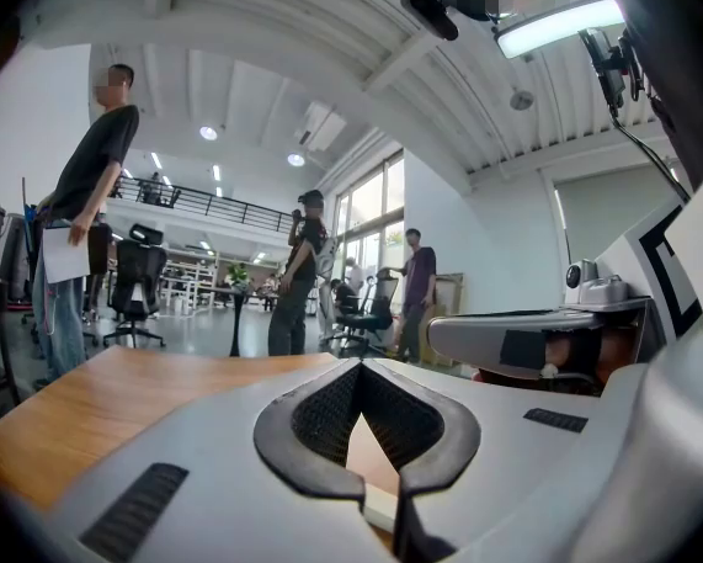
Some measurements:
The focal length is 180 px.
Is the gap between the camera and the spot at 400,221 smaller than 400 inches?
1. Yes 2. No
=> 1
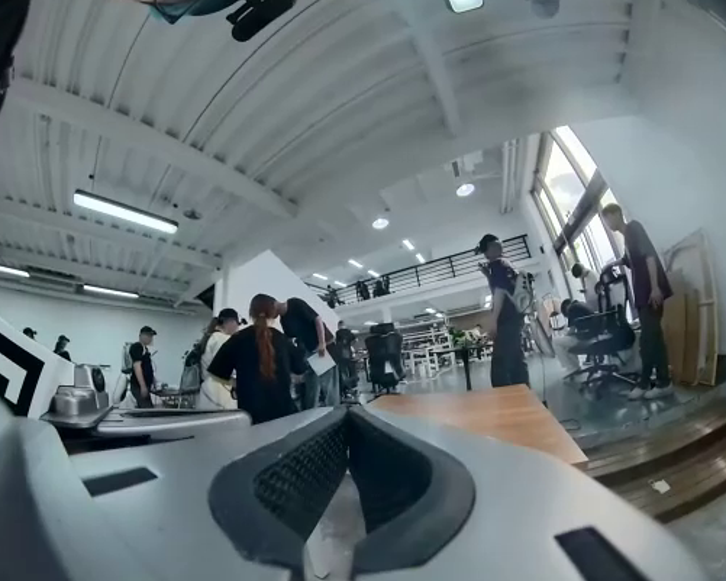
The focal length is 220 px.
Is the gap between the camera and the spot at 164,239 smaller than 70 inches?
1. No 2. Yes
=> 1
